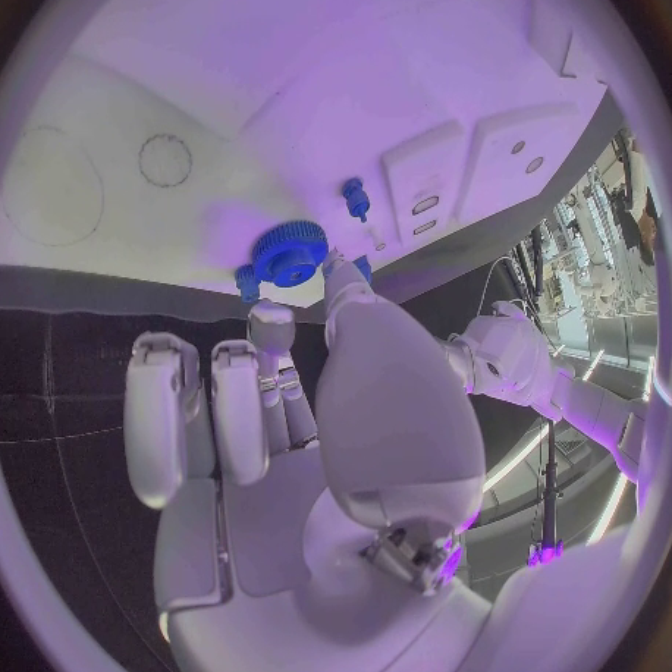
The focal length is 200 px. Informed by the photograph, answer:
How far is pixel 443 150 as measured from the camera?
0.088 metres

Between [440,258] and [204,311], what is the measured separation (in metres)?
0.375

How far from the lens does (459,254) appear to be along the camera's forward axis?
32.6 cm

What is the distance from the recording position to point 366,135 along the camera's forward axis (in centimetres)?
7.7

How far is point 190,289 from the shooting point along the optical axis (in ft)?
0.458

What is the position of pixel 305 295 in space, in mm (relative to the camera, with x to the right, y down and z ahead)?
(-41, -45, 267)

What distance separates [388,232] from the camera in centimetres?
17.8

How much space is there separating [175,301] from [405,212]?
0.696 ft

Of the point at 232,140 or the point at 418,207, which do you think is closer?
the point at 232,140

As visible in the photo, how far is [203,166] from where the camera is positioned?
0.197 ft

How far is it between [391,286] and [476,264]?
1.034 feet

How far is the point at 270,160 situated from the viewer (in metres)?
0.074

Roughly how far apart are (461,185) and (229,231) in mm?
178

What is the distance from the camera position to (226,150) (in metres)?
0.059

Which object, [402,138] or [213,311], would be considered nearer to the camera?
[402,138]

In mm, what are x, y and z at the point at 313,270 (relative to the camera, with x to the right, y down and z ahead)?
(-18, -41, 150)

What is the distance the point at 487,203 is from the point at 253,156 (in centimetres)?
22.2

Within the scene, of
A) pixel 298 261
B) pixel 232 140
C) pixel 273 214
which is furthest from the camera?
pixel 298 261

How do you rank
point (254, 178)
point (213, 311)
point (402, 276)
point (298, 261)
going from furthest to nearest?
point (402, 276) → point (213, 311) → point (298, 261) → point (254, 178)

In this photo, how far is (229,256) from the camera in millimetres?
125

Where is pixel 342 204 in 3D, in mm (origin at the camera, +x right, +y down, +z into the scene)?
(5, -71, 123)

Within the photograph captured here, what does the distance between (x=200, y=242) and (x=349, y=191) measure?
9.6 cm

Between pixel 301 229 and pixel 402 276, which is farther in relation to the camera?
pixel 402 276
